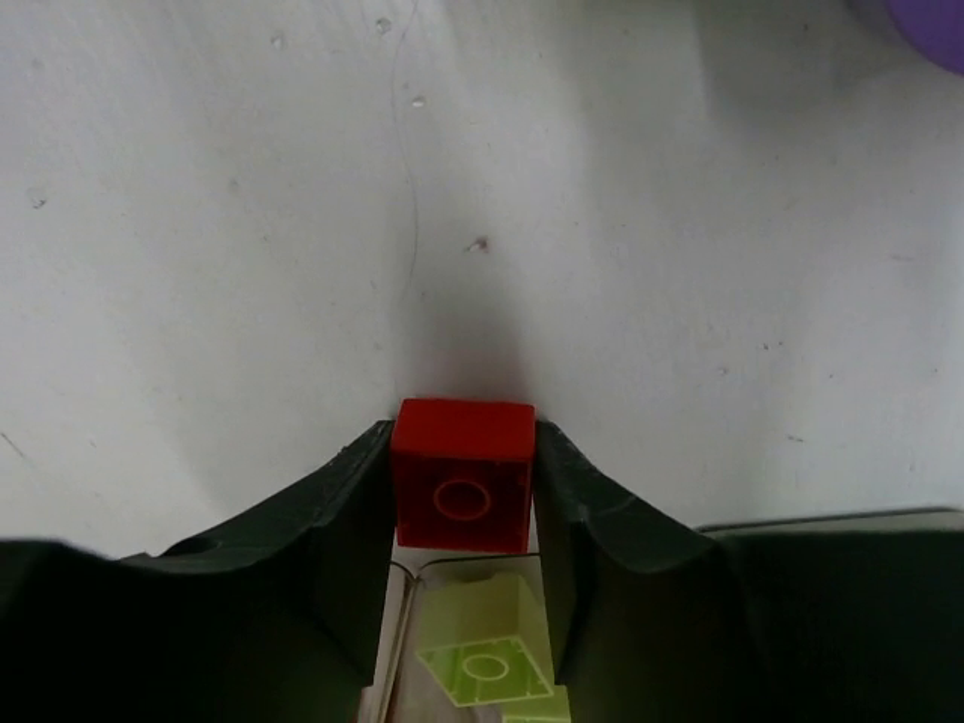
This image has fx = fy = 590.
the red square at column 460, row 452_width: 0.03 m
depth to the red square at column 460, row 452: 0.12 m
